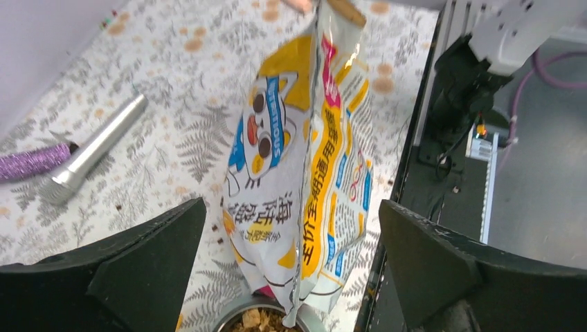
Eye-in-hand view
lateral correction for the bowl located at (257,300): left
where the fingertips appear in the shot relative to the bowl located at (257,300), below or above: above
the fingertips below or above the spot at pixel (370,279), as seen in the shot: above
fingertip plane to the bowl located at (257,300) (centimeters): 2.9
